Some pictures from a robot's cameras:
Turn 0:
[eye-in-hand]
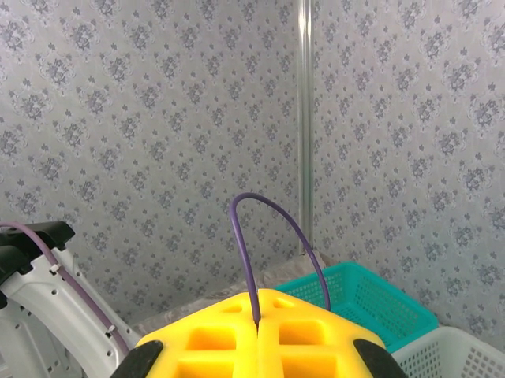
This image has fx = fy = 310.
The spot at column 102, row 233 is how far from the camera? 74.1 cm
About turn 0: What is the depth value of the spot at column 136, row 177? 75.4 cm
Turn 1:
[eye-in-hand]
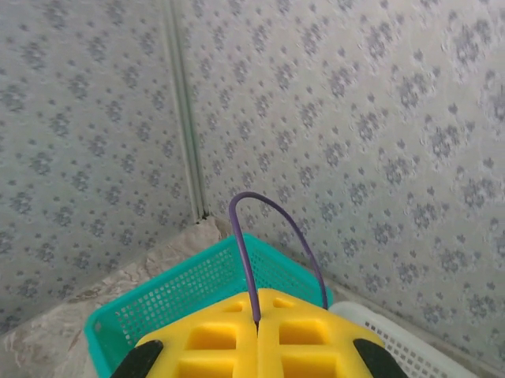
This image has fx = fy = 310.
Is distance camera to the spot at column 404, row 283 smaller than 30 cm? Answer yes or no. no
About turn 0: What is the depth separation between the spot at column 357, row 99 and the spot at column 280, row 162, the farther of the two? 17.0 cm
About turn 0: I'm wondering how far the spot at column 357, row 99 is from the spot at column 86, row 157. 68.0 cm
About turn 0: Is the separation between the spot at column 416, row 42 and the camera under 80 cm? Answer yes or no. yes
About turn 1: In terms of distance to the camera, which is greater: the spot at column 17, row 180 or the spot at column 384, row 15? the spot at column 17, row 180
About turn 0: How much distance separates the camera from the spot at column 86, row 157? 68.4 cm
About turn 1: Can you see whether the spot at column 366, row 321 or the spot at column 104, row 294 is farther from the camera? the spot at column 104, row 294
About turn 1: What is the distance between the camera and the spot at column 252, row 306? 7.5 cm
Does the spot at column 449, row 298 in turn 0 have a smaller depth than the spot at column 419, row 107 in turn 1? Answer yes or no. no
